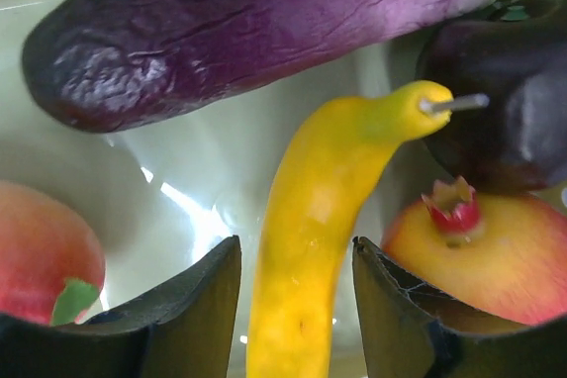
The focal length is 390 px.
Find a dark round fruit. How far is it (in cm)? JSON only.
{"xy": [528, 88], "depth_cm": 10.0}
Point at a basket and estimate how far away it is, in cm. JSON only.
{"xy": [182, 167], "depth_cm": 16.3}
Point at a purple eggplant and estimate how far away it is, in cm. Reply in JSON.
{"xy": [252, 29], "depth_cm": 10.4}
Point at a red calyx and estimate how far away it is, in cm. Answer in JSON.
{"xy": [455, 216], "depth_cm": 12.0}
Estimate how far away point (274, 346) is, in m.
0.145
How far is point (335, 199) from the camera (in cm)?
13.2
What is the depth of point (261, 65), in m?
0.109
